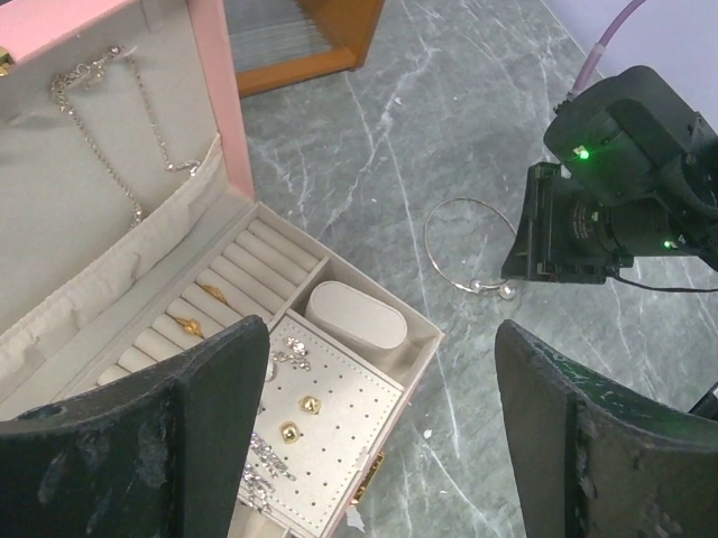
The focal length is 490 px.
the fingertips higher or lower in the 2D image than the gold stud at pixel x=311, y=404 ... higher
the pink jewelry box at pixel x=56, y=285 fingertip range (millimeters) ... 201
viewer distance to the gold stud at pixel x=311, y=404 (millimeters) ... 309
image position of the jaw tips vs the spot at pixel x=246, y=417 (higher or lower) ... higher
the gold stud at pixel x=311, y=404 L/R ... left
